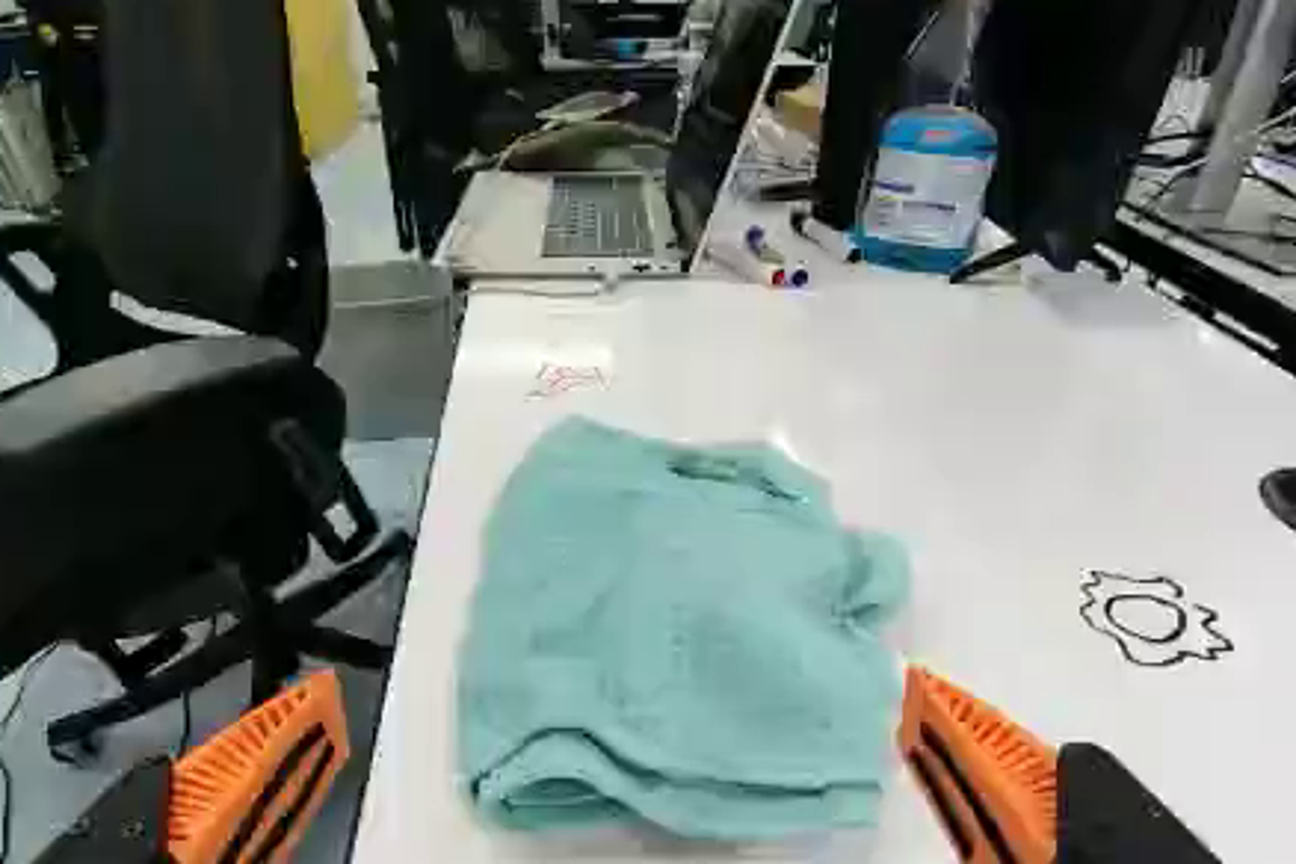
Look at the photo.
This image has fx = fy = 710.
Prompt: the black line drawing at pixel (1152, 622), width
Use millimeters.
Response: Close to 63 millimeters.

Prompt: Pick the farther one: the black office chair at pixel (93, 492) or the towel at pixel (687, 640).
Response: The farther one is the black office chair.

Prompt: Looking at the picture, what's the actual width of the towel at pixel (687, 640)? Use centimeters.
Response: It measures about 16.9 centimeters.

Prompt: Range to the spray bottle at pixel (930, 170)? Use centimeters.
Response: 59.6 centimeters from the camera.

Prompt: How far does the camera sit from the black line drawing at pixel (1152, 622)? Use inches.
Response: Roughly 12.3 inches.

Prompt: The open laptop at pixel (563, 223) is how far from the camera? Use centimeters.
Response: 69.6 centimeters, roughly.

